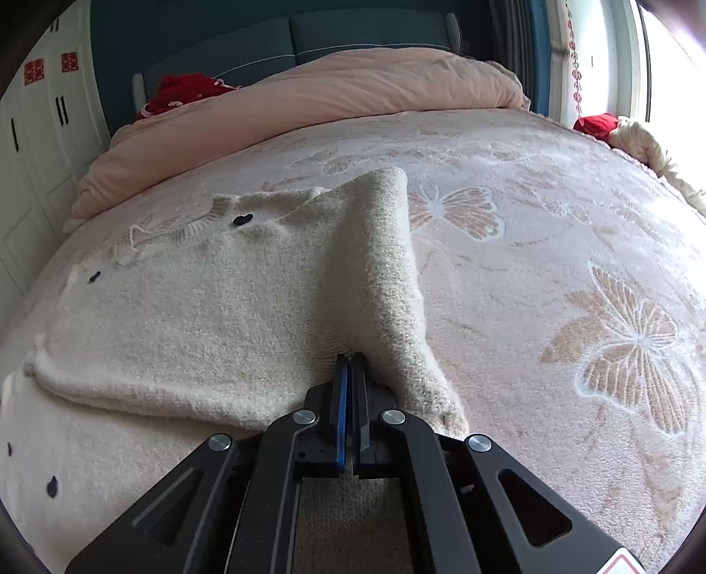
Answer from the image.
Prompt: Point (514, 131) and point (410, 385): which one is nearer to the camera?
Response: Point (410, 385).

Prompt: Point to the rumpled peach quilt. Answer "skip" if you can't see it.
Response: (308, 97)

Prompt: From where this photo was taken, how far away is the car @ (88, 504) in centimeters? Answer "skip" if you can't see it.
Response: skip

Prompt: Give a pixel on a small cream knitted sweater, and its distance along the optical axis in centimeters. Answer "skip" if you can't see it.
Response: (185, 318), 15.3 centimetres

